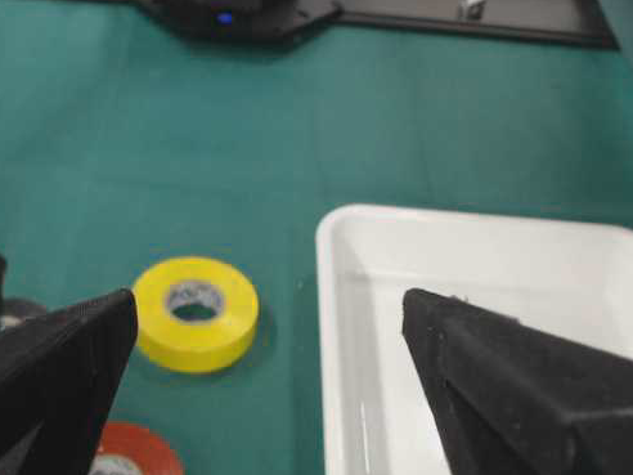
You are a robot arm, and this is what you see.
Estimate how far from the lens the surface at column 58, row 214 is. Reply in plain English.
=> Its depth is about 0.526 m.
Distance of the surface at column 58, row 214 relative to the surface at column 30, row 196? Reply in plain English.
=> About 0.026 m.
How far into the scene is the surface at column 184, row 175, counting from the camera? Reply in plain English.
=> Roughly 0.573 m from the viewpoint.
Give me the range from the camera to the surface at column 30, row 196. Reply in plain English.
=> Roughly 0.535 m.
Which is farther away in this picture, the surface at column 515, row 18 or the surface at column 95, row 210? Reply in plain English.
=> The surface at column 515, row 18 is the farther one.
In this picture, how far from the camera is the surface at column 5, row 296? Reply in plain English.
=> 0.466 m.
